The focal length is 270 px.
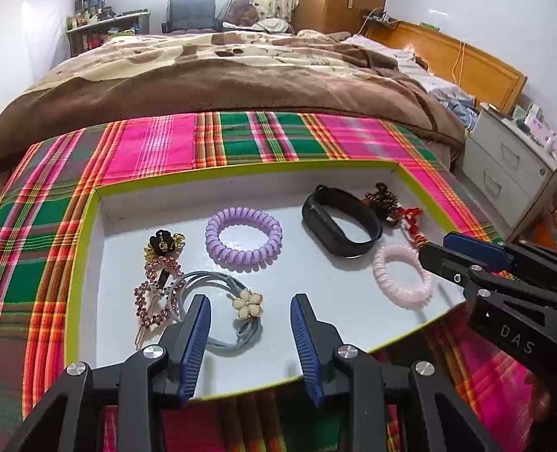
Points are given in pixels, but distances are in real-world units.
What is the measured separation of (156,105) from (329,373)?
25.21 inches

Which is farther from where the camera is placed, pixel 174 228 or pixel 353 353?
pixel 174 228

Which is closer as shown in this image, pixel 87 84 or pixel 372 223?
pixel 372 223

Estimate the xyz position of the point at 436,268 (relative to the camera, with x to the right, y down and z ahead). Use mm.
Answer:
(104, 27, 149)

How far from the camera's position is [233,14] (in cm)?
190.1

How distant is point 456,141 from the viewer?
32.47 inches

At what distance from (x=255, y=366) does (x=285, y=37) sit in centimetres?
146.7

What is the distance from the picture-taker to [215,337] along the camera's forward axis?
137 mm

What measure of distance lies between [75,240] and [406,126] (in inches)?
35.08

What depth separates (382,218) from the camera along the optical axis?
0.220 metres

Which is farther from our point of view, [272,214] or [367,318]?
[272,214]

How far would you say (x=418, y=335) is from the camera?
6.13 inches

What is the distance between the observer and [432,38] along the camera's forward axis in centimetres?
117.3

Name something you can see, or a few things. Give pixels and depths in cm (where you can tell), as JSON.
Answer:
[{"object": "plaid cloth", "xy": [19, 259]}, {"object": "purple coil tie", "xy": [243, 238]}, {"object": "beaded hair clip", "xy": [157, 289], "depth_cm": 14.0}, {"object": "grey hair tie", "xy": [212, 282]}, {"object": "black band", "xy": [339, 226]}, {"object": "shallow white tray", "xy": [81, 276], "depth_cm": 12.1}]

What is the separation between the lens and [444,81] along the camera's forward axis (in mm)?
1044

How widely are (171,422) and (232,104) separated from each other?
0.628 metres

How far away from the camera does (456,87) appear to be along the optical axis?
39.16 inches

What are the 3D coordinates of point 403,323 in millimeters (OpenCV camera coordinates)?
(87, 66, 160)
